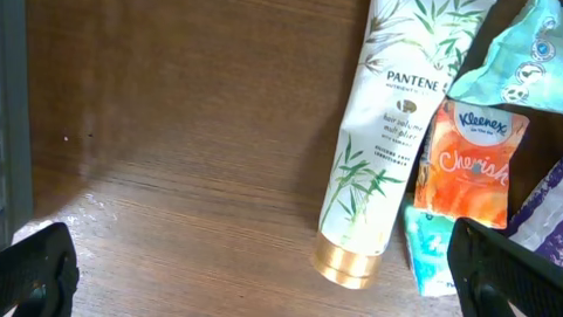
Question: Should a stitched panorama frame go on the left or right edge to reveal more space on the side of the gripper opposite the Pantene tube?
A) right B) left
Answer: B)

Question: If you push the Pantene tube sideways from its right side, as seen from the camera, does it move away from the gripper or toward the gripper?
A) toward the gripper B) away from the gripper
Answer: A)

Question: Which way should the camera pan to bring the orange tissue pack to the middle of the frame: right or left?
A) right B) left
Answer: A)

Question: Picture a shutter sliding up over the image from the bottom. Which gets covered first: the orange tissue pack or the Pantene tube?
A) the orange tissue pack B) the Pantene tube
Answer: A)

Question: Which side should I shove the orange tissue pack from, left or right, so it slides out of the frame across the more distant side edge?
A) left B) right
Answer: B)

